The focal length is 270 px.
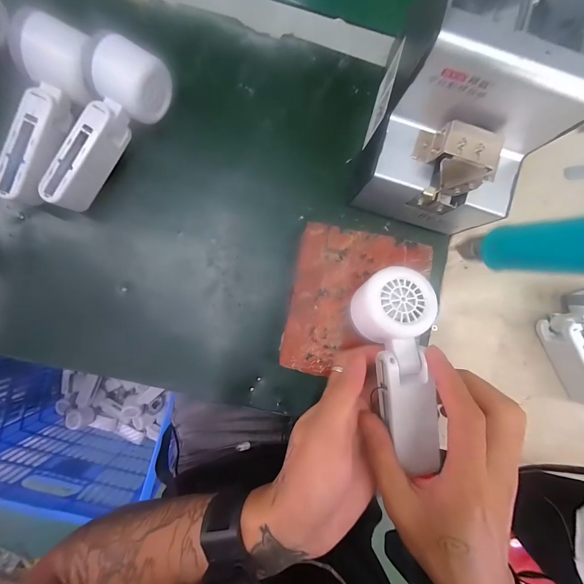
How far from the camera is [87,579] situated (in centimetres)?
21.9

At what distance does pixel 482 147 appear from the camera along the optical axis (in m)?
0.209

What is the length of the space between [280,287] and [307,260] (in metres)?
0.051

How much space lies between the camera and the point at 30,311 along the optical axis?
29.1 centimetres

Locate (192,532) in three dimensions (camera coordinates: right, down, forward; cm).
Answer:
(-7.6, 18.3, 20.9)

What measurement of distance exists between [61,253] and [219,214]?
0.173 metres

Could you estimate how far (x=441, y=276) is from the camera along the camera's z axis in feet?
1.016

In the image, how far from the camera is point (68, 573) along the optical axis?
0.731ft

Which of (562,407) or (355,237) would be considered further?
(562,407)

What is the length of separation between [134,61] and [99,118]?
0.060 meters

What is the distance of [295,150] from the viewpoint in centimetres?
30.9

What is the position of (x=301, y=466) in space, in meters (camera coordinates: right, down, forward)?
(0.006, 0.115, 0.180)

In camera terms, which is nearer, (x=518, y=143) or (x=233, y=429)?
(x=518, y=143)

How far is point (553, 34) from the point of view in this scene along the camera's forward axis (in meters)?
0.213

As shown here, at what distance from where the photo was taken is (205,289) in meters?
0.300

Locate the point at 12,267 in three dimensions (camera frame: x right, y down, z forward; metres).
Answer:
(-0.282, -0.025, 0.276)

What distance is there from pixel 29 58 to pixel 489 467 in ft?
1.571

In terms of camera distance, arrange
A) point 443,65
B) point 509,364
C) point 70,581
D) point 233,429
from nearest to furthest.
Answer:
point 443,65, point 70,581, point 509,364, point 233,429

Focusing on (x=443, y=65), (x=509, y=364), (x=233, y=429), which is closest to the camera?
(x=443, y=65)

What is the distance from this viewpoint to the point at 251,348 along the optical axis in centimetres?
29.8

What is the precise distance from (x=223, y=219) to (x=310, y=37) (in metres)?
0.226

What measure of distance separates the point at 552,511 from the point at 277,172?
703mm

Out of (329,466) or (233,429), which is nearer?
(329,466)
